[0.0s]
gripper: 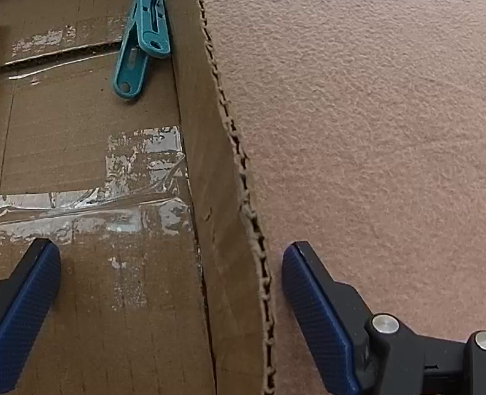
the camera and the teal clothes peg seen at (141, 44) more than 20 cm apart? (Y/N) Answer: N
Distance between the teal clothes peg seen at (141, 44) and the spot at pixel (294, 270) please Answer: Roughly 10.5 cm
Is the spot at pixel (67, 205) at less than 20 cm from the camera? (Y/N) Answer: Y
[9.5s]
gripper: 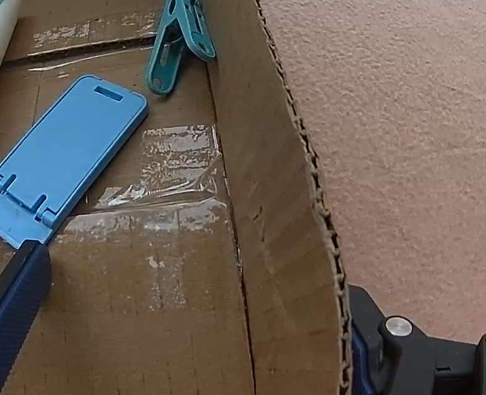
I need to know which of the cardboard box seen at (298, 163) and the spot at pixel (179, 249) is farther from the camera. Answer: The spot at pixel (179, 249)
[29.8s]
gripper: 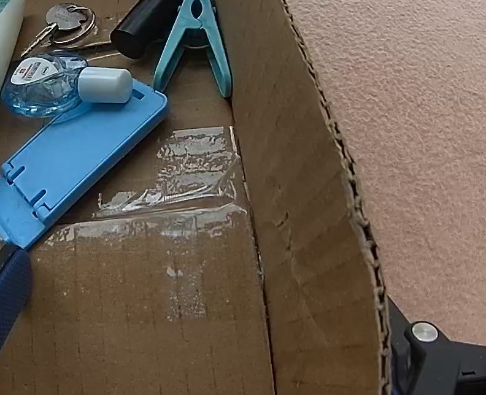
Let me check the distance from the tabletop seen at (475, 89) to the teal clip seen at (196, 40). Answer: Roughly 13.9 cm
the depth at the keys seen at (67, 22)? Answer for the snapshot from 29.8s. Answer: Roughly 14.9 cm
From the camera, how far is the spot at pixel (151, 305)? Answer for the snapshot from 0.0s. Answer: Roughly 11.6 cm
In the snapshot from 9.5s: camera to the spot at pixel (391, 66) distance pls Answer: Roughly 16.8 cm
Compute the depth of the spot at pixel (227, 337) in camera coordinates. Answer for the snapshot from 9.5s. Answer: Roughly 11.4 cm
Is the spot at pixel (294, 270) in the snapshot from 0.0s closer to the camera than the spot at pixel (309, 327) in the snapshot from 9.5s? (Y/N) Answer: N
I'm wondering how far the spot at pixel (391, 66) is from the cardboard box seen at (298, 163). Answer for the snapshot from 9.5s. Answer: Roughly 12.3 cm
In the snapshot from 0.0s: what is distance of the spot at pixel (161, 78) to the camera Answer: Roughly 15.1 cm
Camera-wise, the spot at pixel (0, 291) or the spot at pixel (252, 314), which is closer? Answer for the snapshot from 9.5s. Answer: The spot at pixel (0, 291)
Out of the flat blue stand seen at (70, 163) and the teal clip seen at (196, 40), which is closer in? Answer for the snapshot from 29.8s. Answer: The flat blue stand
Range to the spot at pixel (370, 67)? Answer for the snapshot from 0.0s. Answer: Roughly 16.5 cm
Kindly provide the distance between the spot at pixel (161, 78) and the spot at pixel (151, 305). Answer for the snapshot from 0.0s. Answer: Roughly 9.2 cm
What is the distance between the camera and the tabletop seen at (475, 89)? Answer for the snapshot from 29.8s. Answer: Roughly 16.0 cm
